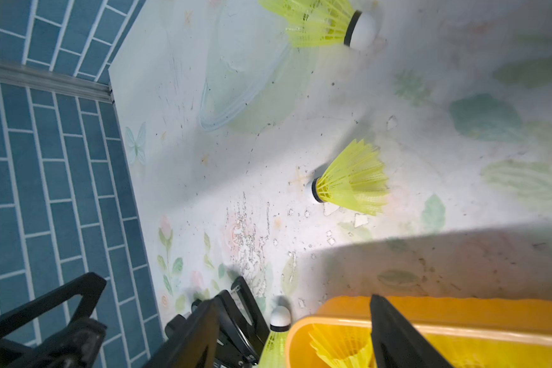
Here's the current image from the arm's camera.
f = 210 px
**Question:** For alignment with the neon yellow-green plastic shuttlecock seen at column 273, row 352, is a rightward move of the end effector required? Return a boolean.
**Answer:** false

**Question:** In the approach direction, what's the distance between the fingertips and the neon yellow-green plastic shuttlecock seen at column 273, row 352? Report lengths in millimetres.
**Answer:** 81 millimeters

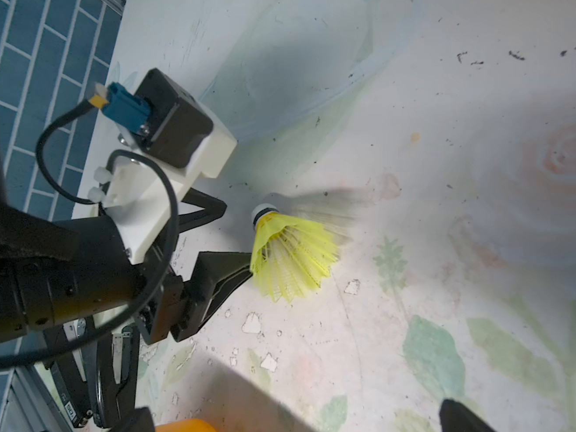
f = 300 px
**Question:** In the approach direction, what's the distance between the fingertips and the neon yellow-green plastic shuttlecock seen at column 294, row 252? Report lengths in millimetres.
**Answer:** 151 millimeters

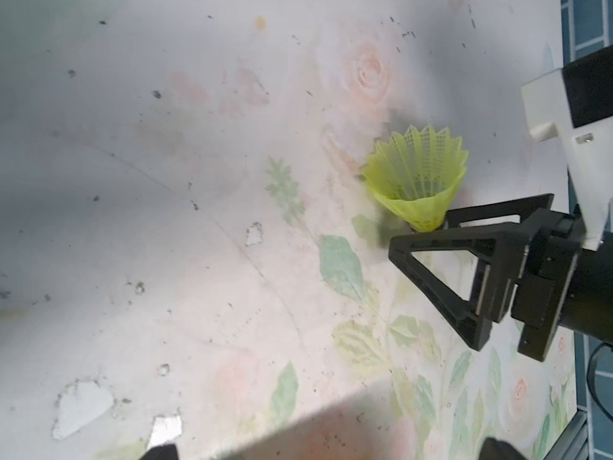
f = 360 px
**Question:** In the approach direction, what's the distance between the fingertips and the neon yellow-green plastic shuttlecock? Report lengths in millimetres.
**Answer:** 179 millimeters

